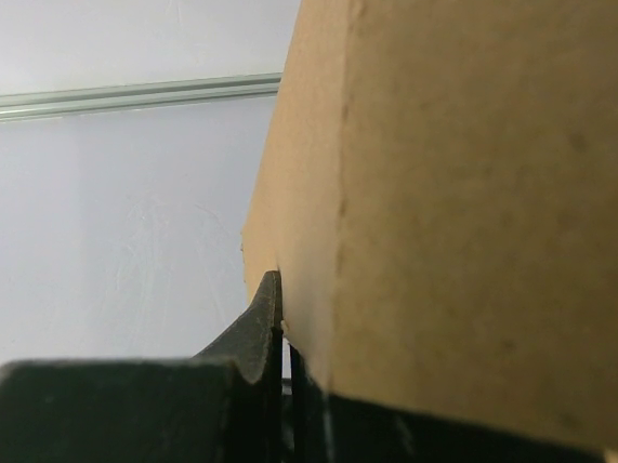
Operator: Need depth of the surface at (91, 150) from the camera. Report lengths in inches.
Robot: 27.1 inches
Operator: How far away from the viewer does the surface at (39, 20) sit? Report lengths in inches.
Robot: 20.8 inches
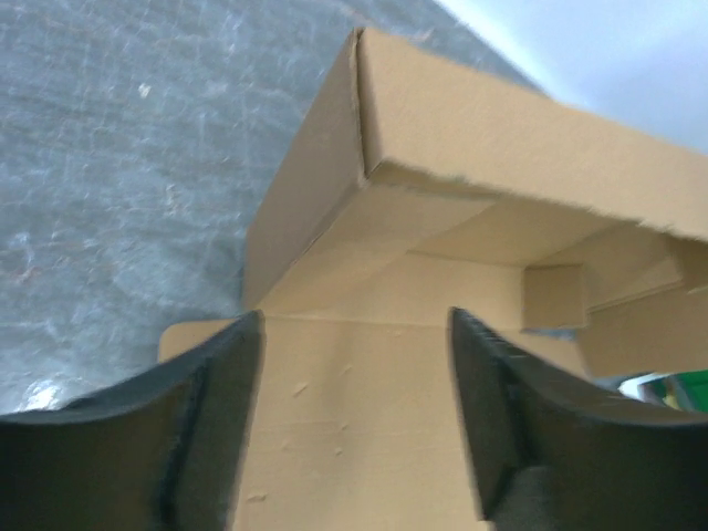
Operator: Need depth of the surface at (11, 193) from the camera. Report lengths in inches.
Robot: 9.7 inches
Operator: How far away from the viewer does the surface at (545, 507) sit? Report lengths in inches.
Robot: 2.9 inches
